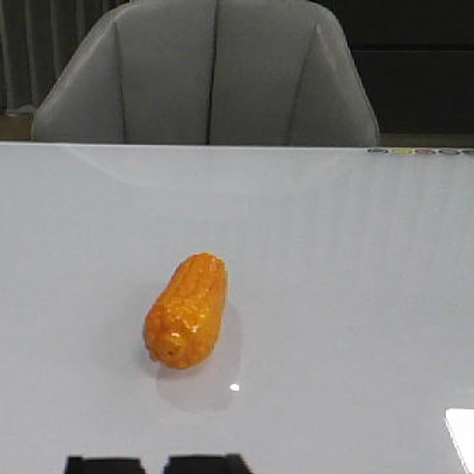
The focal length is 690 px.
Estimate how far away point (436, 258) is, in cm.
58.8
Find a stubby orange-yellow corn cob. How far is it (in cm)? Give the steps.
Pixel: (187, 310)
Edge pixels: (160, 295), (221, 326)
Size in the image = √((221 − 160)² + (326 − 295)²) = 68 px
Actual size ≈ 4.4 cm
Depth = focal length × actual size / size in the image = 690 × 4.4 / 68 = 44.6 cm
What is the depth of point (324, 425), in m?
0.40
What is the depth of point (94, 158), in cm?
82.6
